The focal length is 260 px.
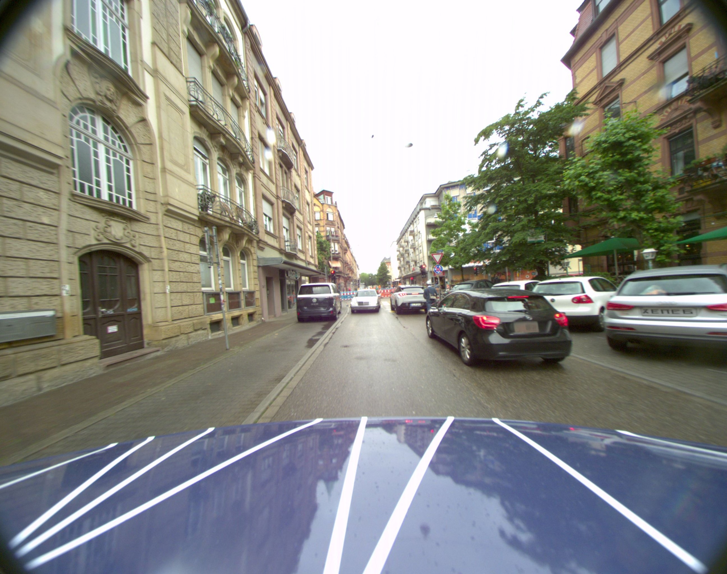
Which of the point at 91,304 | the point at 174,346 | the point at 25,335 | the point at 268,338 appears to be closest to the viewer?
the point at 25,335

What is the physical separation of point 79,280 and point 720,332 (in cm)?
1138

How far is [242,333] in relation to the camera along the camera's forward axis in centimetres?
1047

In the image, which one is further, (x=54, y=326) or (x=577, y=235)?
(x=577, y=235)

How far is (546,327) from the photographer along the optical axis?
13.7 feet

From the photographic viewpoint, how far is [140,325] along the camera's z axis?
6.59 metres

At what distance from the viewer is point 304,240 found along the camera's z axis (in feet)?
77.5

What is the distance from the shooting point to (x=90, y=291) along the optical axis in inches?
217

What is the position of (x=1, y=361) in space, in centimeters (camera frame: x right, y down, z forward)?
(-552, 108, 388)

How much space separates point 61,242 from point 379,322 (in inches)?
400

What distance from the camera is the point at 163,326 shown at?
699 cm

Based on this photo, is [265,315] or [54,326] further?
[265,315]

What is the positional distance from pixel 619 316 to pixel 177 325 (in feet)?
34.7

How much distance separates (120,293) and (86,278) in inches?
31.3

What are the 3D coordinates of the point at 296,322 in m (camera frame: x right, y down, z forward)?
(-3.63, 1.70, 13.47)

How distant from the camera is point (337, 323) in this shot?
489 inches

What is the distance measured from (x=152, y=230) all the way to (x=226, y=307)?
395cm

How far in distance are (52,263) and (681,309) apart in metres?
10.7

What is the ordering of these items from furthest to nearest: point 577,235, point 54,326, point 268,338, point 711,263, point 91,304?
point 577,235 > point 711,263 > point 268,338 > point 91,304 > point 54,326

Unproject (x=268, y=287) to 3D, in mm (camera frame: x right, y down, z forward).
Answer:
(-5622, -137, 14872)

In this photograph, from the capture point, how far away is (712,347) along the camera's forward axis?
12.4ft

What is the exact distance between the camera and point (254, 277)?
41.6 ft

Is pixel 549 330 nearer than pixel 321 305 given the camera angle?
Yes
